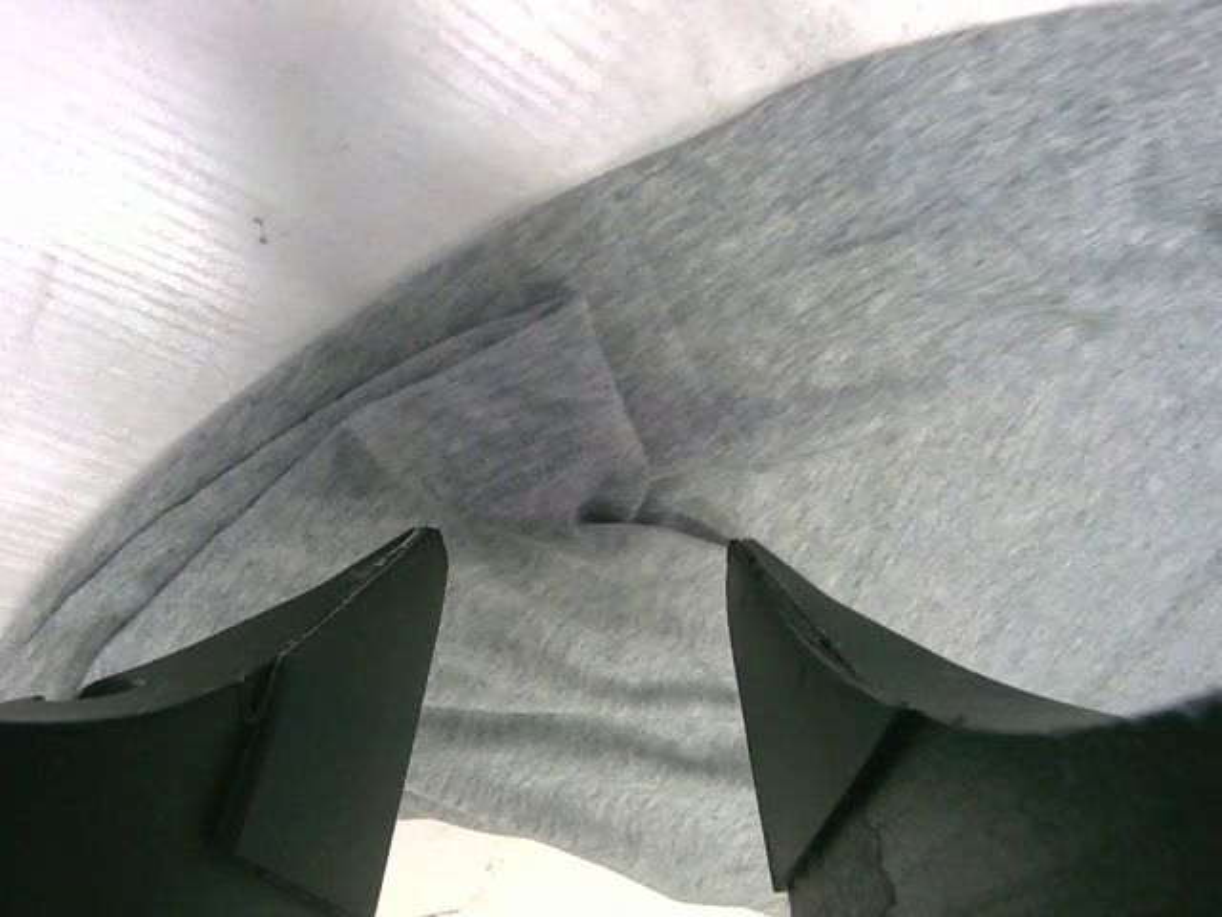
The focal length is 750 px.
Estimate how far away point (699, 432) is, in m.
0.172
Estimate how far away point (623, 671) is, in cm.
20.7
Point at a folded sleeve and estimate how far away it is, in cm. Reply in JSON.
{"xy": [506, 430], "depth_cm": 14.3}
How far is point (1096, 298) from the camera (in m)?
0.188
